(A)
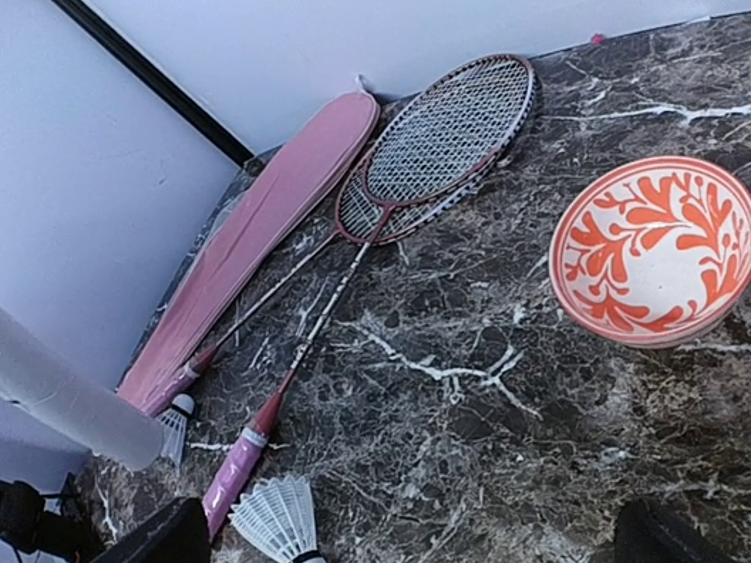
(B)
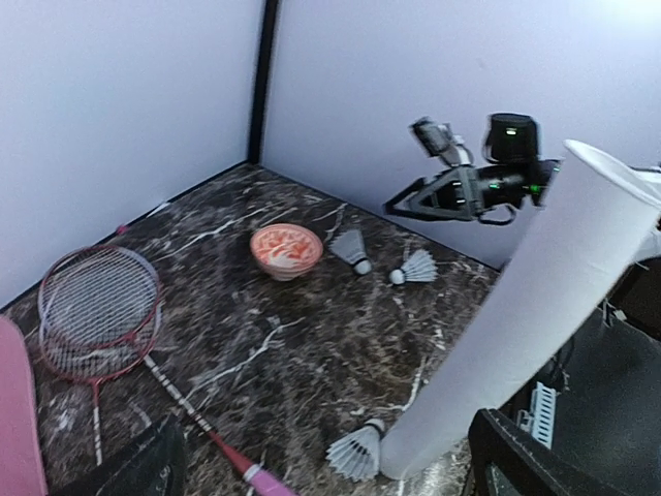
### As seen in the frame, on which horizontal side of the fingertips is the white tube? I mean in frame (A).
Left.

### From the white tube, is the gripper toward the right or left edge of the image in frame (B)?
Left.

